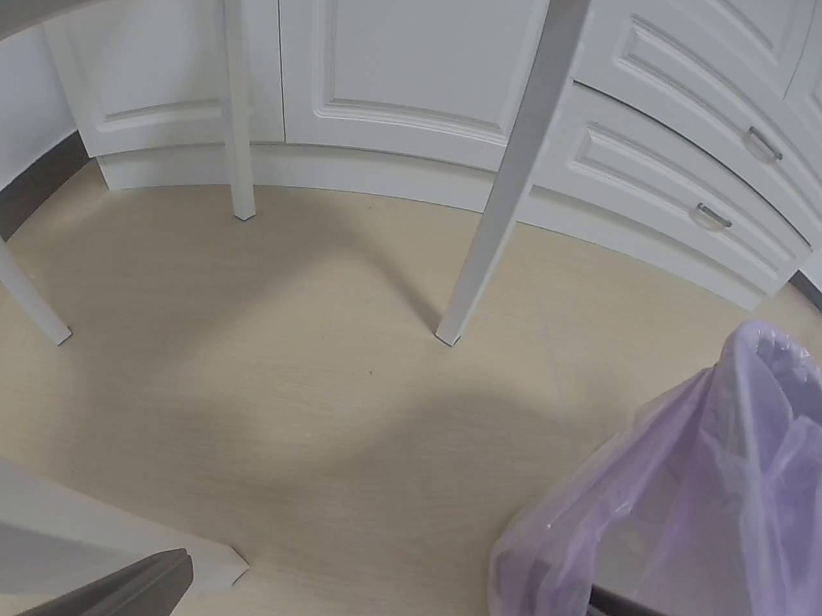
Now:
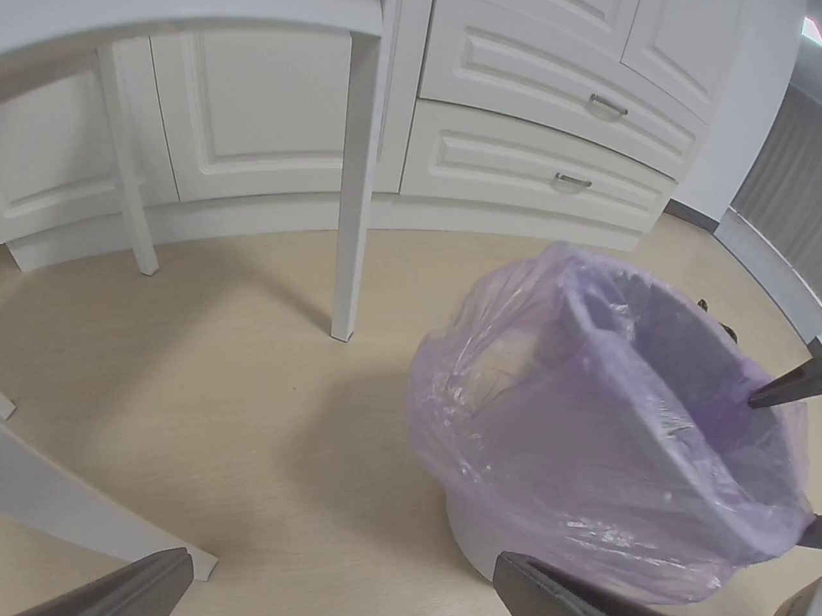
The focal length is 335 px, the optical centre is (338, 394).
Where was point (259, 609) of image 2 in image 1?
[270, 612]
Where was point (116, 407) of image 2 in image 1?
[173, 349]
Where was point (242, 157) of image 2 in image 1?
[363, 107]
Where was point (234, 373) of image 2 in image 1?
[309, 340]
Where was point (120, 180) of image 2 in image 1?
[225, 107]
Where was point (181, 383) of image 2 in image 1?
[248, 338]
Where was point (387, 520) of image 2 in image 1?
[439, 552]
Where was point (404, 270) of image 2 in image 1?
[519, 269]
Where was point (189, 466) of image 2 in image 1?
[235, 432]
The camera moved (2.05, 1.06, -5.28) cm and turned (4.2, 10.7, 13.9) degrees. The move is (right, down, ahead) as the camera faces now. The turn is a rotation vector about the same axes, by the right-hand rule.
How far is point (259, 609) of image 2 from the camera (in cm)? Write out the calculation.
In image 1: (270, 612)
Lens distortion: too large to triangulate
Depth: about 26.8 cm
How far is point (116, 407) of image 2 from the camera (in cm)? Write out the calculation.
In image 1: (173, 349)
Lens distortion: too large to triangulate
Depth: about 37.4 cm
